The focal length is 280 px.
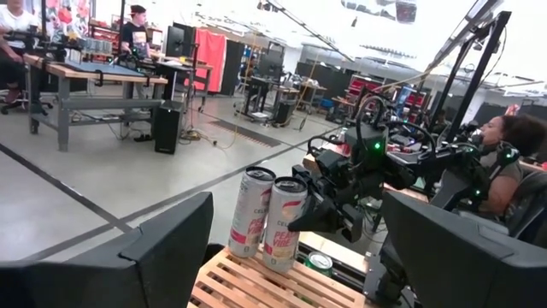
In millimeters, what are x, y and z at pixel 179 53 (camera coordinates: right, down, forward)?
(-1633, -1759, 4724)

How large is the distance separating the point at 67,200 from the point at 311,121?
464.7cm

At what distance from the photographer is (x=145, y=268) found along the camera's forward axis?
0.061 metres

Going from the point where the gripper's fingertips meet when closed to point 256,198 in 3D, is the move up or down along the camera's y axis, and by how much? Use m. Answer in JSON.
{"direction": "down", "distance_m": 0.050}

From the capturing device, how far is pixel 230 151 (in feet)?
13.561

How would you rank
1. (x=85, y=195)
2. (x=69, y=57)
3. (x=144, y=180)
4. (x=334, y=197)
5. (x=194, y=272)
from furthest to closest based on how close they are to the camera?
1. (x=69, y=57)
2. (x=144, y=180)
3. (x=85, y=195)
4. (x=334, y=197)
5. (x=194, y=272)

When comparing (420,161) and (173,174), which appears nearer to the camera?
(420,161)

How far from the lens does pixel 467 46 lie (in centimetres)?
204.9

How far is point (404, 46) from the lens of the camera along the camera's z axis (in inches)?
192.19

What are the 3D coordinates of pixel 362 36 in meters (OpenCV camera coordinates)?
(1.586, -2.167, 4.983)

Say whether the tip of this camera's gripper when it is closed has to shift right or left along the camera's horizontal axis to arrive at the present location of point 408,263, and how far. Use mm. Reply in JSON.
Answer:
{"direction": "right", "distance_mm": 34}

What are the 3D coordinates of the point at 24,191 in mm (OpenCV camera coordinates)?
(-1921, 268, 2097)

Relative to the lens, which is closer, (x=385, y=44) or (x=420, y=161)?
(x=420, y=161)

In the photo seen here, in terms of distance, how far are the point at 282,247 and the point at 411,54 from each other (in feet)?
17.768

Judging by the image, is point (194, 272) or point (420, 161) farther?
point (420, 161)

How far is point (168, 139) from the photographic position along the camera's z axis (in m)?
3.463

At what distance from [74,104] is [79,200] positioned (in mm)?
1312

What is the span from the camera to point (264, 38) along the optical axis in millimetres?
5328

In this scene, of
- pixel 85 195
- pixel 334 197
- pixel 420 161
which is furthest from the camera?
pixel 85 195

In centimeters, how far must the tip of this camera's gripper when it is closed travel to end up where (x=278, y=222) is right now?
35.3

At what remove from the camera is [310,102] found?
5.465 metres

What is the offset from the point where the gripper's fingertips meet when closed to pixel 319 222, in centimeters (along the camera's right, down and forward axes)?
(6.2, 9.0, 34.4)

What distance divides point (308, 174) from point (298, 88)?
5.112m

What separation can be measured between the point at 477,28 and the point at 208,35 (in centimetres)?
445.9

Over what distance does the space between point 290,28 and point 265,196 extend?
17.613ft

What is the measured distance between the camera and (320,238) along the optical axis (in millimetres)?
929

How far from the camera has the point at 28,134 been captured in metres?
2.988
